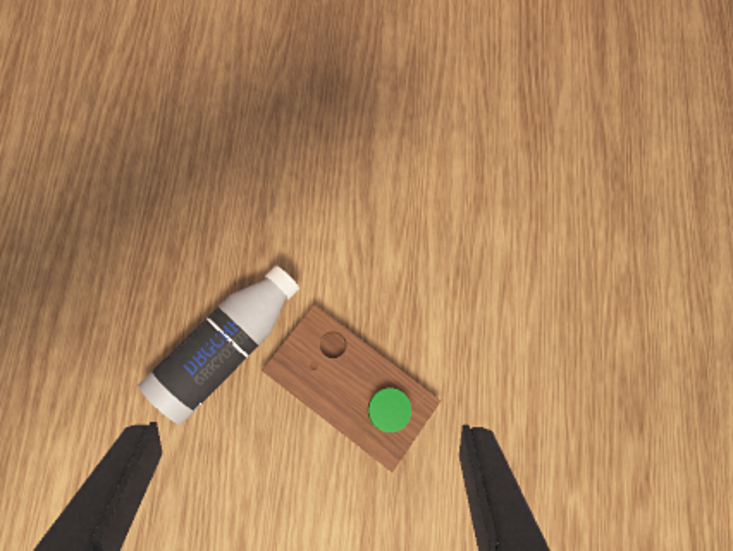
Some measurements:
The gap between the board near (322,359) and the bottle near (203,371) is 0.014 m.
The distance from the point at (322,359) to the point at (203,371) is 0.102 m.
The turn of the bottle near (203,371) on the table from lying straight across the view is 48 deg.
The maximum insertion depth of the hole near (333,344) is 0.011 m.
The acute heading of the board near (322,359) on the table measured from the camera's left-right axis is 37 deg.
